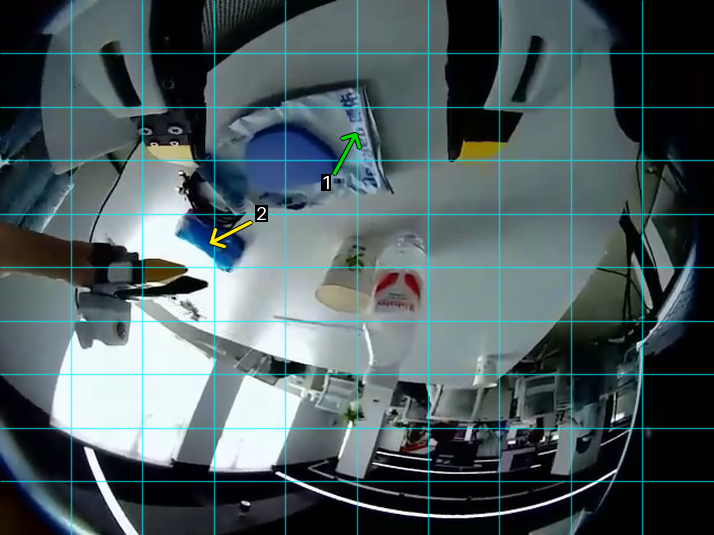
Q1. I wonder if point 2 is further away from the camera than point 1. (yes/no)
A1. Yes

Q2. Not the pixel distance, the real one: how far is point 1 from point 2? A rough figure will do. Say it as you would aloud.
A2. Three hundred thirty-one millimetres

